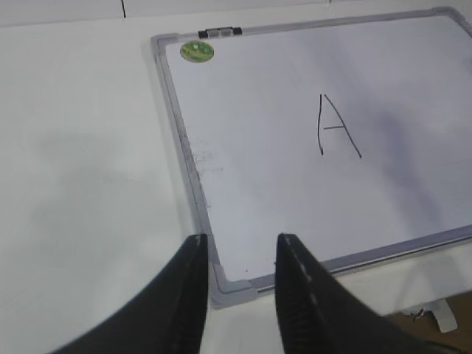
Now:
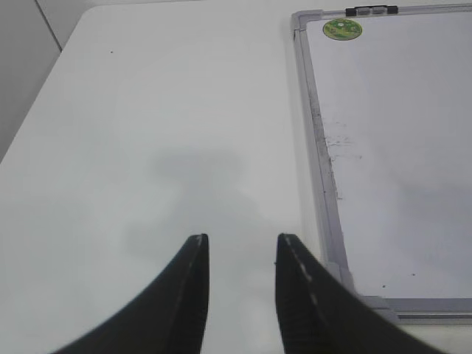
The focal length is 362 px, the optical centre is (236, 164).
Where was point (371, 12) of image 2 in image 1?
[220, 34]
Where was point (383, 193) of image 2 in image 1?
[241, 196]
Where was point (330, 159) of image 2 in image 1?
[198, 174]
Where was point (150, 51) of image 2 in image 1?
[11, 84]
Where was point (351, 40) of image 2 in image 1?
[206, 62]
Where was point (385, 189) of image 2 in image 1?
[242, 193]
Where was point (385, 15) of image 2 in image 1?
[232, 36]
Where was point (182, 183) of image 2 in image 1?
[67, 217]
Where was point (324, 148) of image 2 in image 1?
[192, 165]
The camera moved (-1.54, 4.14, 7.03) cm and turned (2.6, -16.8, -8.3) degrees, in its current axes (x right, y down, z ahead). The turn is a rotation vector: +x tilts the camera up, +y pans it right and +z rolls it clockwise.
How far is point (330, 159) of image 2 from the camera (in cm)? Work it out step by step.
Same point in image 1: (198, 174)
Lens distortion: small
Corrected for the turn = (198, 174) rotated by (-2.6, 16.8, 8.3) degrees = (302, 193)
Disparity in y = 193 - 159 = 34 px
Pixels from centre = 193 - 164 = 29 px
Depth = (focal length × move down - pixels from centre × move ahead) / disparity = (362 × 4.14 - 29 × 7.03) / 34 = (1498.68 - 203.87) / 34 = 1294.81 / 34 = 38.1 cm
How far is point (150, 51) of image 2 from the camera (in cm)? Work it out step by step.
Same point in image 1: (11, 84)
Lens distortion: small
Corrected for the turn = (11, 84) rotated by (-2.6, 16.8, 8.3) degrees = (150, 89)
Disparity in y = 89 - 51 = 38 px
Pixels from centre = 89 - 164 = -75 px
Depth = (focal length × move down - pixels from centre × move ahead) / disparity = (362 × 4.14 - (-75) × 7.03) / 38 = (1498.68 - (-527.25)) / 38 = 2025.93 / 38 = 53.3 cm
